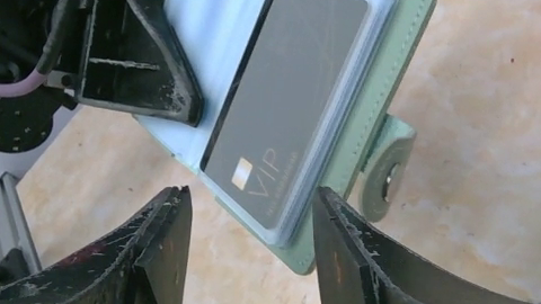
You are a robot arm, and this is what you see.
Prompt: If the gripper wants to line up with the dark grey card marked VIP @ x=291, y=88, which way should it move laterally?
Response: Right

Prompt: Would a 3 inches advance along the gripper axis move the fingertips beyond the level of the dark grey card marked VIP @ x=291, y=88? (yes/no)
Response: Yes

